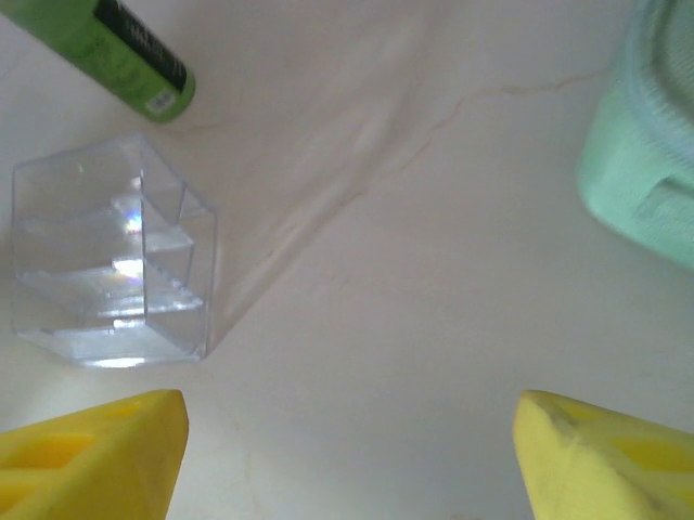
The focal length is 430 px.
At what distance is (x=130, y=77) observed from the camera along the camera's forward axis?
0.268 m

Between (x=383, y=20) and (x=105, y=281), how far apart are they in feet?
0.789

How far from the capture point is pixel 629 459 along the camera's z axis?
0.063 metres

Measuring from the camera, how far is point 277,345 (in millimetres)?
233

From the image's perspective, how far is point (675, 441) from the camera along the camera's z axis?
0.069 metres

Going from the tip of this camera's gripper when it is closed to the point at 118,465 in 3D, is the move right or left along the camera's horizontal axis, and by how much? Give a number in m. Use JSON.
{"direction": "left", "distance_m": 0.038}

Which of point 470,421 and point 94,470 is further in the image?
point 470,421

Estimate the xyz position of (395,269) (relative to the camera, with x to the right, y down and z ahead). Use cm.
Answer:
(2.6, 0.5, 22.1)

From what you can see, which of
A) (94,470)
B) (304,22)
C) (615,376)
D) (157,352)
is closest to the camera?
(94,470)

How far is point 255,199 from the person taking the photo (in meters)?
0.265

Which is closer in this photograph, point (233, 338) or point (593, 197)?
point (593, 197)

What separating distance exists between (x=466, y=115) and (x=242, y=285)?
0.159m

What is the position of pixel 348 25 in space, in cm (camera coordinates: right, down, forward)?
(0.2, -15.2, 27.4)

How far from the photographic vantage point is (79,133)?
0.344 meters

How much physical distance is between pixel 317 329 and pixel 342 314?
0.016m

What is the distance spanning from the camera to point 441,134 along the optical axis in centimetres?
23.2

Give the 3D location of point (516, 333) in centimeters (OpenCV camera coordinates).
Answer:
(7.8, 3.3, 19.3)

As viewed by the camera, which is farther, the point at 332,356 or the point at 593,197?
the point at 332,356

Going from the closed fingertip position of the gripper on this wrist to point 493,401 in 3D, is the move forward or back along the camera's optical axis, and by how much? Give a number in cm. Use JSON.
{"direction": "forward", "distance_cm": 9.5}

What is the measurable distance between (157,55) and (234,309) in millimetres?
176

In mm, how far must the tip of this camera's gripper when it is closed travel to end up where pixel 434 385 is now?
116

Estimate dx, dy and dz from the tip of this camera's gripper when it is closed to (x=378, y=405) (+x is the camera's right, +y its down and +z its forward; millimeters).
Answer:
(15, 37, 112)

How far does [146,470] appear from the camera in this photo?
0.077 metres

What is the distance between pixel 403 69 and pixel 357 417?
0.197 meters

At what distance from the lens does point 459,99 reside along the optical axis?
0.233 metres

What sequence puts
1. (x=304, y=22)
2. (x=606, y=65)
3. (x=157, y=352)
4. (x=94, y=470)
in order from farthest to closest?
1. (x=304, y=22)
2. (x=157, y=352)
3. (x=606, y=65)
4. (x=94, y=470)

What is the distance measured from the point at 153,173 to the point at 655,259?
0.977ft
